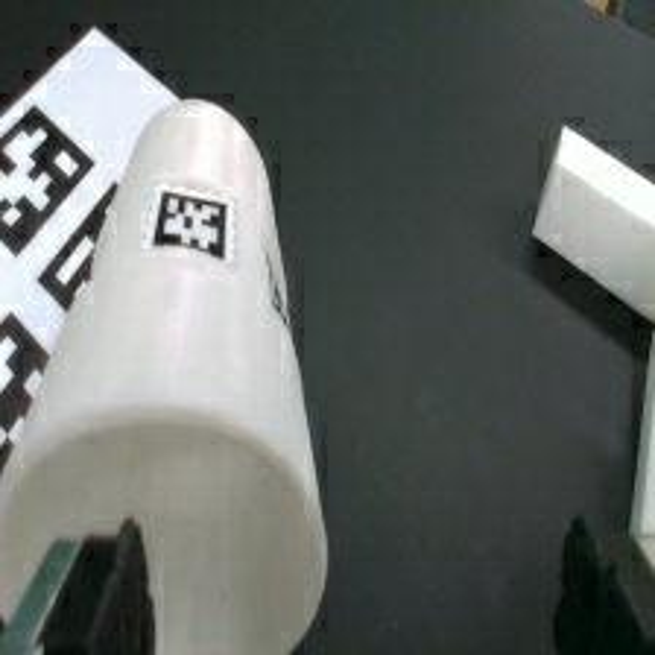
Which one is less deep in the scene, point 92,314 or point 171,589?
point 92,314

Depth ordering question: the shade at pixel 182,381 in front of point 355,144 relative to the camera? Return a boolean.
true

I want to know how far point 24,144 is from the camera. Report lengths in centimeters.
25.5

